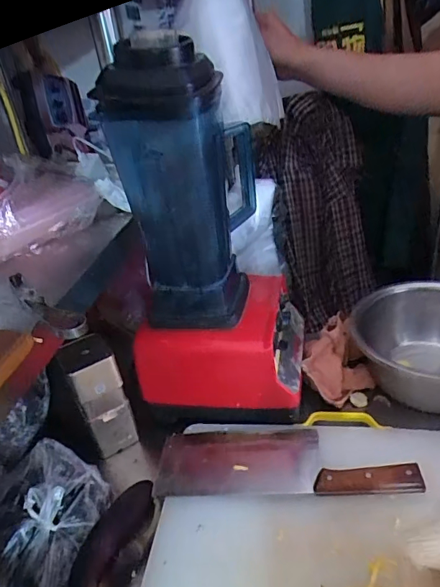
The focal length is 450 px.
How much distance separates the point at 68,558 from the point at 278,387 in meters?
0.312

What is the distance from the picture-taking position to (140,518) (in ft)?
1.764

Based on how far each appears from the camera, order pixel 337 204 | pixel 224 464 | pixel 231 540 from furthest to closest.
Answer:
pixel 337 204, pixel 224 464, pixel 231 540

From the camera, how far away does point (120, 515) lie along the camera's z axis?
52.9cm

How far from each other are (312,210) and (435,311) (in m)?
0.417

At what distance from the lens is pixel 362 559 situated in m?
0.459

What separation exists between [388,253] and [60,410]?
0.908 metres

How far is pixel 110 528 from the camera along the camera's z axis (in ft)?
1.676

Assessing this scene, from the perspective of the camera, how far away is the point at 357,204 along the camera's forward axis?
1.120 m

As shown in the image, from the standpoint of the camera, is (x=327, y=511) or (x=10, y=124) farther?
(x=10, y=124)

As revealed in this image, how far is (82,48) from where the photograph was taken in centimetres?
63.9

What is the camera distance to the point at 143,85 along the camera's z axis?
467 mm

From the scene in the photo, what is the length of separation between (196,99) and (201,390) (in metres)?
0.362

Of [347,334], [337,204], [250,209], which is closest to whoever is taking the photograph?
[250,209]

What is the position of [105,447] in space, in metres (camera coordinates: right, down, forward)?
(-0.167, 0.224, 0.658)

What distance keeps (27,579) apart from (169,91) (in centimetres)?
54.5

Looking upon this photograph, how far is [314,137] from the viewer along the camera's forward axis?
1.028 m

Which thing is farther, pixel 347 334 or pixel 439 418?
pixel 347 334

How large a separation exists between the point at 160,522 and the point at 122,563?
0.058 metres

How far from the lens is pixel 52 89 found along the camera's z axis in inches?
32.93

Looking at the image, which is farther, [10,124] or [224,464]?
[10,124]

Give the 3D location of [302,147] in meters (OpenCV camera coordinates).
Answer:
(0.192, -0.340, 1.055)

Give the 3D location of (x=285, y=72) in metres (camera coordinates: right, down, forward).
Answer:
(0.110, -0.372, 0.761)
